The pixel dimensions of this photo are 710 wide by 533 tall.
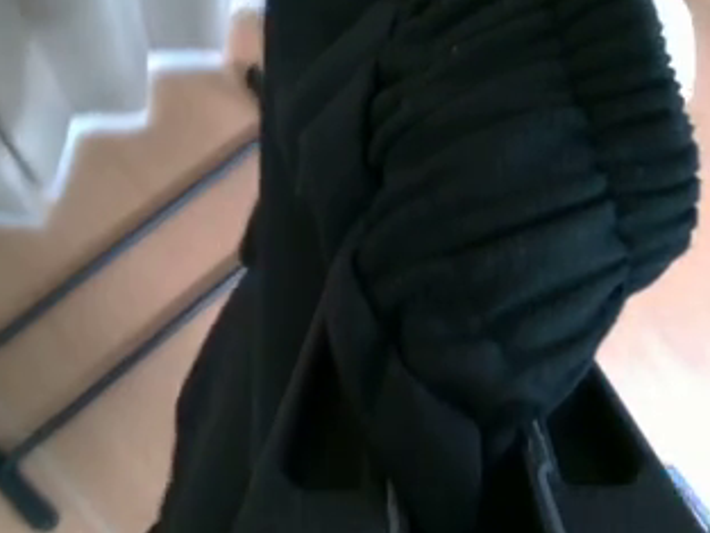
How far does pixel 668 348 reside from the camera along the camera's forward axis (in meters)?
1.409

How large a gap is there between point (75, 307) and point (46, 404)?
16.8 cm

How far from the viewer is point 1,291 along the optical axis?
49.47 inches

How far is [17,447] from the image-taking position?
3.899 ft

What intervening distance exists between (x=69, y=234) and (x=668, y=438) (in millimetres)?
1142

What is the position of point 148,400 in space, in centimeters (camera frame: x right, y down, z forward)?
(-34.5, 22.4, 123.9)

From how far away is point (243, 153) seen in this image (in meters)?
1.375

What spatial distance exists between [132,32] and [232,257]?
0.400 m

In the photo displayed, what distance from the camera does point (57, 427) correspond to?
120.6cm

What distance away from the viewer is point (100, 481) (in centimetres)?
119.5

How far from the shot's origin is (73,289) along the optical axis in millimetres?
1271

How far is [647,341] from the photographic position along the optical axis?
1.409m

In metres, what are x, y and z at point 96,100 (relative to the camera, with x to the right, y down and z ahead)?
(-0.428, -0.274, 1.251)

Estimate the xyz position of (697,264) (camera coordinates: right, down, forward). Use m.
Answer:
(0.689, -0.005, 1.470)

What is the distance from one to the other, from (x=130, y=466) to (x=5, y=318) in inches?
12.70

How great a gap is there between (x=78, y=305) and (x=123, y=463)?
0.279 metres

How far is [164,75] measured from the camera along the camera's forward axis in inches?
55.22

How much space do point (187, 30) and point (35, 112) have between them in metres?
0.303
